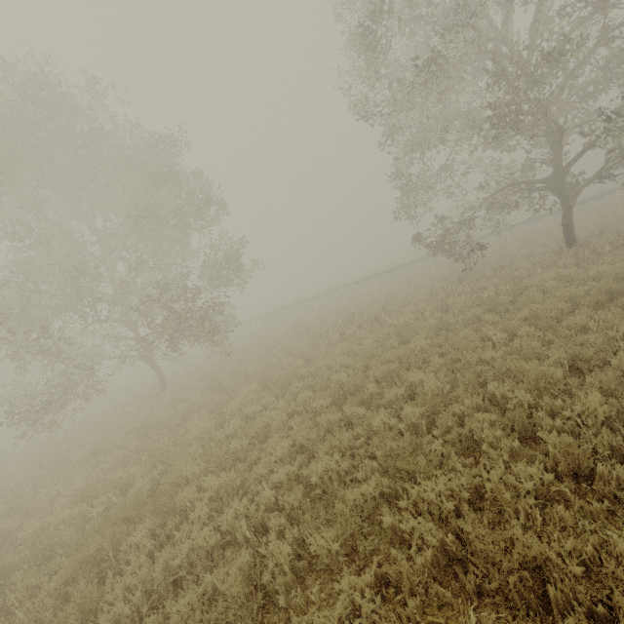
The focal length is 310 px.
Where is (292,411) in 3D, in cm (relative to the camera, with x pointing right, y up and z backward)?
(-55, -287, -895)

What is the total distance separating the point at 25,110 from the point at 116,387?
64.1 feet

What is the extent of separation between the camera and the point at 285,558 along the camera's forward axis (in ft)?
13.7

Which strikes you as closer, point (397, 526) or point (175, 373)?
point (397, 526)

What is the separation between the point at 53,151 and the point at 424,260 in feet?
88.7

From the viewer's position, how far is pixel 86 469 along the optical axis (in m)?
10.3

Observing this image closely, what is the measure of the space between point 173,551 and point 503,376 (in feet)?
23.1

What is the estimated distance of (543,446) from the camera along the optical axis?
4355 millimetres

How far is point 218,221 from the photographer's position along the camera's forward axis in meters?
16.7

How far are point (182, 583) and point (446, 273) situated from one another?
66.4ft

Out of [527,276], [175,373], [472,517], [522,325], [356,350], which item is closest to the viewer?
[472,517]

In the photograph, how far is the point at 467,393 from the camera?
6.41 meters

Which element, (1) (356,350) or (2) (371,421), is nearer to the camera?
(2) (371,421)

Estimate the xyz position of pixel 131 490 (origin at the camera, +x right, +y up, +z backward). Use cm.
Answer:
(-436, -432, -753)

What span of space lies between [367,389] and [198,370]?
1328 centimetres

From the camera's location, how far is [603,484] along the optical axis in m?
3.61

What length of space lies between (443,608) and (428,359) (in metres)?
6.13

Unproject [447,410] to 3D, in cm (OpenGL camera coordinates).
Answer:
(266, -195, -614)

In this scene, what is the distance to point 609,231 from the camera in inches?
578

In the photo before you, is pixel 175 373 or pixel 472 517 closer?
pixel 472 517

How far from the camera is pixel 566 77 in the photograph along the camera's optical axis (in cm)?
1254

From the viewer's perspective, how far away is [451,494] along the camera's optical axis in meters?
4.35

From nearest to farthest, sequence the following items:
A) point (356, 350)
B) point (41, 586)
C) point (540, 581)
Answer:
point (540, 581) → point (41, 586) → point (356, 350)
